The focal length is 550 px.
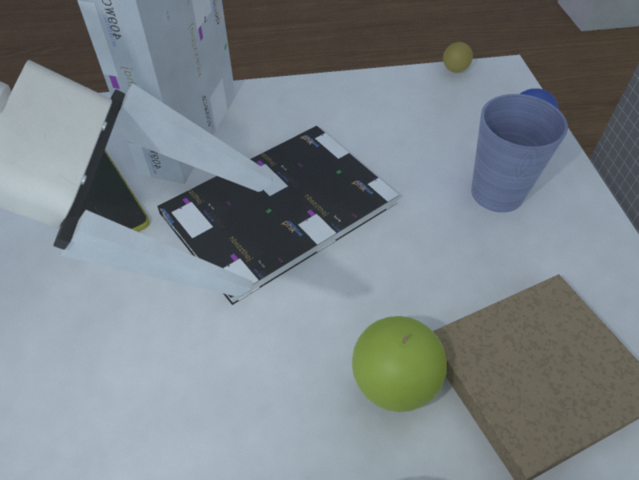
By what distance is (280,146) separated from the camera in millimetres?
656

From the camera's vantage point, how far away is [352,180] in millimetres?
621

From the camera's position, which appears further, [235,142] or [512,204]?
[235,142]

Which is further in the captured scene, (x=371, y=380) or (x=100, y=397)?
(x=100, y=397)

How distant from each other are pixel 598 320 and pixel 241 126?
1.502ft

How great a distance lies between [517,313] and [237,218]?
0.292m

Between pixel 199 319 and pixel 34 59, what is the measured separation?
1753mm

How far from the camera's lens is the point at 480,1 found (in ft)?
7.009

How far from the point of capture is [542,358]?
0.474m

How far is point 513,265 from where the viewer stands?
56.5cm

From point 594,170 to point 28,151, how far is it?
0.605 meters

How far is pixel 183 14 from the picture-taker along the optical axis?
1.805 ft

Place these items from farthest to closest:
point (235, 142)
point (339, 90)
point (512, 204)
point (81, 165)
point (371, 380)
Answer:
point (339, 90) → point (235, 142) → point (512, 204) → point (371, 380) → point (81, 165)

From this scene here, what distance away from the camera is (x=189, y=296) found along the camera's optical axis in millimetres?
541

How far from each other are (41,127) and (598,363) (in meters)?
0.454

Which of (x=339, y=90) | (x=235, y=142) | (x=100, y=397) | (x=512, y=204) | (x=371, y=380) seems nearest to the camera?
(x=371, y=380)

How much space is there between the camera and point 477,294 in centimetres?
54.2

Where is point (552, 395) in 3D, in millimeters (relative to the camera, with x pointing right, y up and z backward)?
(191, -127, -454)

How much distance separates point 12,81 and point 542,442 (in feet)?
6.360

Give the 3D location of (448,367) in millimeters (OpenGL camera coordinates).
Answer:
(111, -109, -476)

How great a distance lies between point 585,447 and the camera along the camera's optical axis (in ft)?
1.441

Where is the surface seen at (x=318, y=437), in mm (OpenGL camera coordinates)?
(-1, -162, -456)
